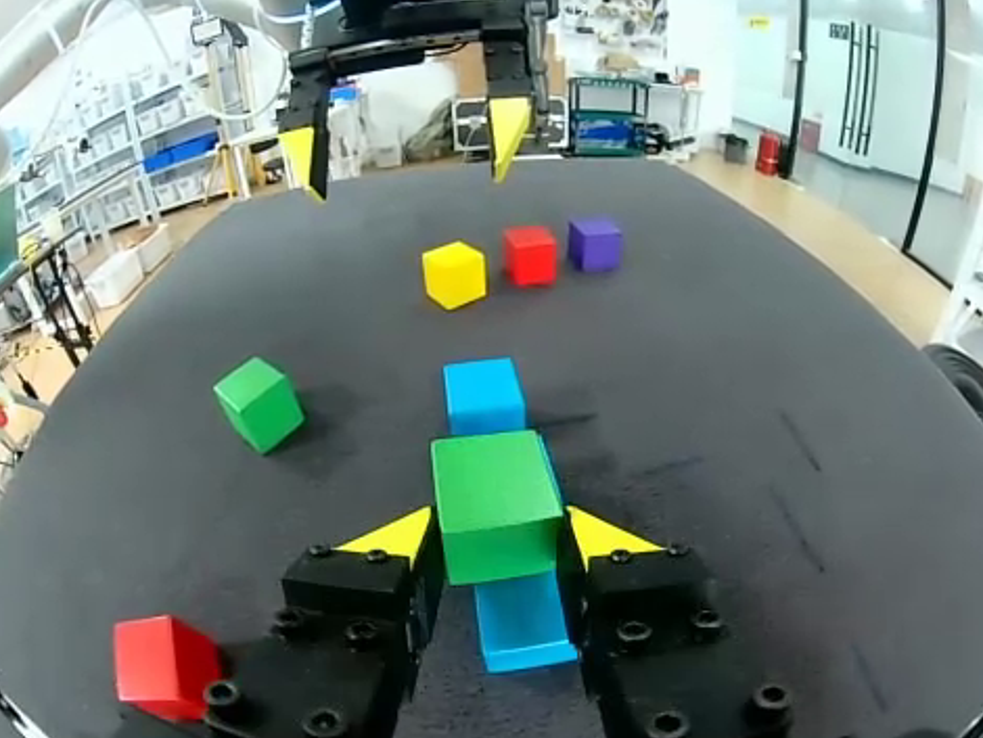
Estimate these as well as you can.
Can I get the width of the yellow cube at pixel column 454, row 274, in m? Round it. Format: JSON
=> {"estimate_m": 0.04}
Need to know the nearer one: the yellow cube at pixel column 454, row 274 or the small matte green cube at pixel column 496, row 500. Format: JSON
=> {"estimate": "small matte green cube"}
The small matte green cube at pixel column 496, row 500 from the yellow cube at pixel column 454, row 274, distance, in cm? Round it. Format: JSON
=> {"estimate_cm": 20}
